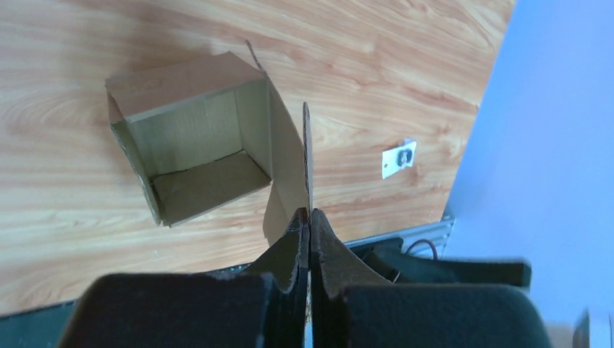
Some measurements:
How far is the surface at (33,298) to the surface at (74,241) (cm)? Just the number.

6.0

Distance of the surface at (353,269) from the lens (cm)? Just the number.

8.0

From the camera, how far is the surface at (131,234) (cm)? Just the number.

30.5

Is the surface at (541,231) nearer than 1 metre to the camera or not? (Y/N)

Y

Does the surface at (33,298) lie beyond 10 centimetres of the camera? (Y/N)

Y

